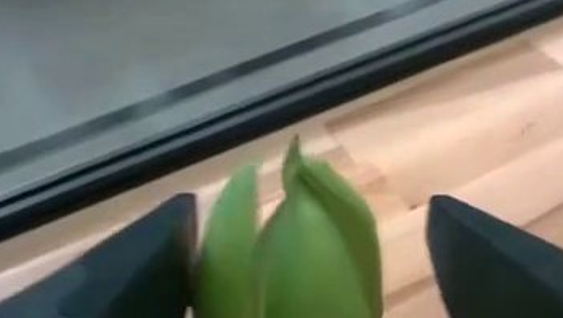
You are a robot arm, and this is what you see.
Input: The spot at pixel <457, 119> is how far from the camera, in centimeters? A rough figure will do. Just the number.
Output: 41
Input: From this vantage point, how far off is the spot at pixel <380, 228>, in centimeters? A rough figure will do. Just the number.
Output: 35
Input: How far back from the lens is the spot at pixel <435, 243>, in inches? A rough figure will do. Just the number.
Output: 4
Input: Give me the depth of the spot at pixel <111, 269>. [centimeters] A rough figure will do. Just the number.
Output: 7
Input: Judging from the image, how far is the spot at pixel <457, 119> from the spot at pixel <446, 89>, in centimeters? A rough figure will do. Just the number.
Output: 4
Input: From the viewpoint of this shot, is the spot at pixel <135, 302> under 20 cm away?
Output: Yes
